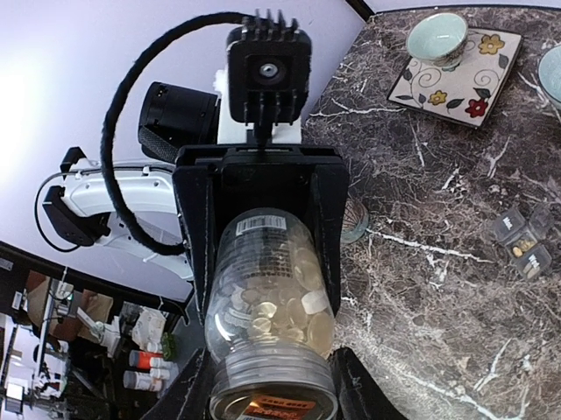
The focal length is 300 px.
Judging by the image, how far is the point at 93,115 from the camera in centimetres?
54.4

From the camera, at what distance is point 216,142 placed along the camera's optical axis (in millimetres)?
233

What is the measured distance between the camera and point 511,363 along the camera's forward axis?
0.23 metres

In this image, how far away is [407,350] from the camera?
0.34 m

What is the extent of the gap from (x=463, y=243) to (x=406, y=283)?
9.6 cm

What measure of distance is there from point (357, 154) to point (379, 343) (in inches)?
13.24

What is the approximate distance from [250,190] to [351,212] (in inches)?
11.65

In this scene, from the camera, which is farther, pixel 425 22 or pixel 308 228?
pixel 425 22

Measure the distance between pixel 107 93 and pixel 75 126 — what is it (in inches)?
3.92

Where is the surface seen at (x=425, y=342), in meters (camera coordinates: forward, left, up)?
(0.322, -0.195, -0.168)

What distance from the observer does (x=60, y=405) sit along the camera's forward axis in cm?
196.4

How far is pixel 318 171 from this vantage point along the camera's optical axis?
0.16 meters

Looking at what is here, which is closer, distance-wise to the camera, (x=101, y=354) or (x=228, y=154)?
(x=228, y=154)

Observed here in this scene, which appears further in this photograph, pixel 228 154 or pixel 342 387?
pixel 228 154

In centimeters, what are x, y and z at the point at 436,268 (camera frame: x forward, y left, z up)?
(35.2, -21.7, -7.6)

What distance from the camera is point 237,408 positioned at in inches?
2.98

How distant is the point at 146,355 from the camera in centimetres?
75.2

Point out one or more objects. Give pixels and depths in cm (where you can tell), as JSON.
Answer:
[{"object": "bottle", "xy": [267, 289], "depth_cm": 10.3}, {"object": "small glass cup", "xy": [355, 223]}, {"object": "flowered square plate", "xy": [456, 66], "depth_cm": 41.0}]
